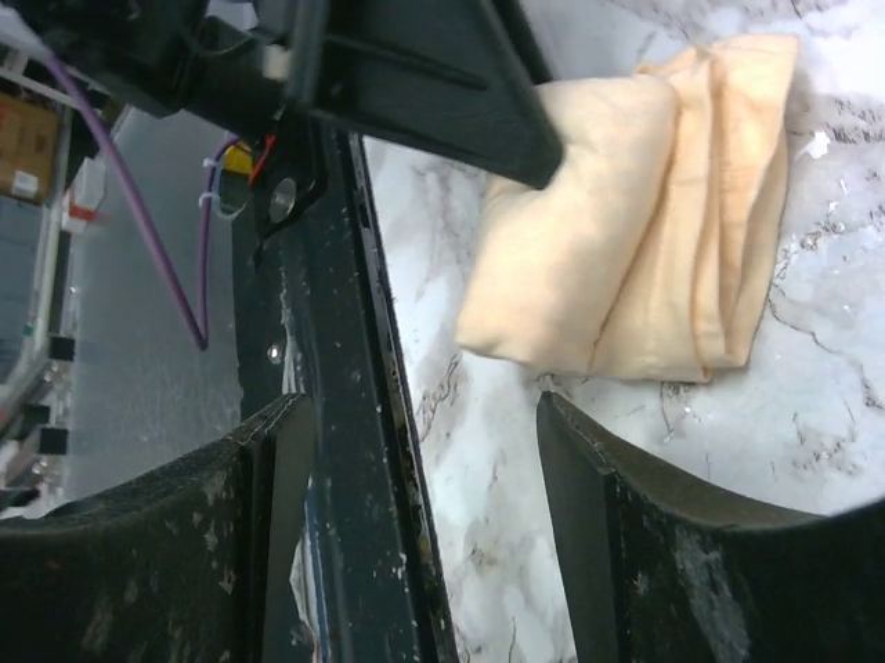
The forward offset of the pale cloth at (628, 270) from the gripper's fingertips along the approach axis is 1.5 inches.
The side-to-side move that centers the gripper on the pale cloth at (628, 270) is 2.4 inches to the right.
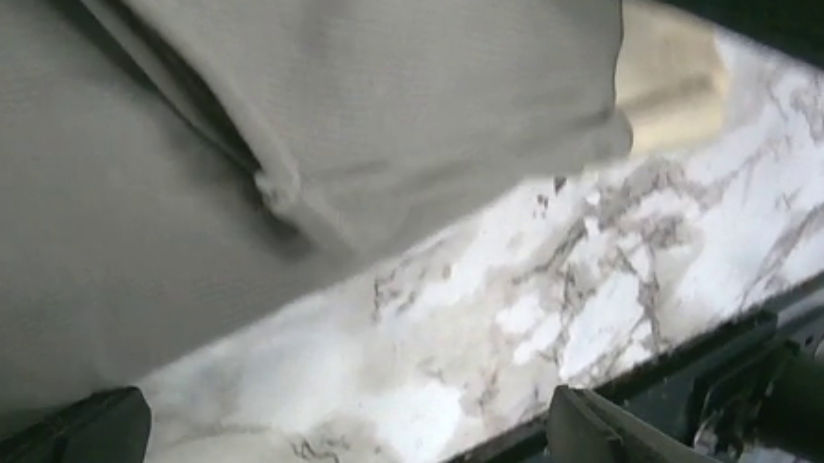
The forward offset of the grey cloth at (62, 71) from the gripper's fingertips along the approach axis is 1.1 inches.
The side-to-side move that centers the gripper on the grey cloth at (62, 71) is 1.8 inches to the left.
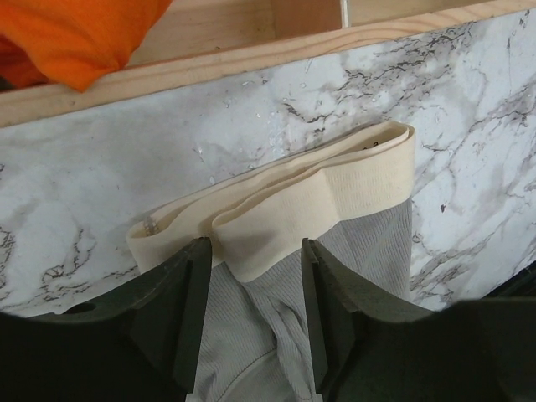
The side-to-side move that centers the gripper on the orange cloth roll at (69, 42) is 1.5 inches to the left.
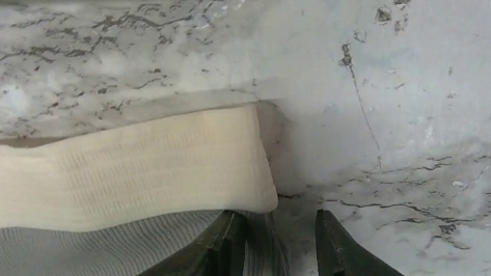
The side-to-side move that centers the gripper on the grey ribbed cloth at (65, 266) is 3.5 inches to the left.
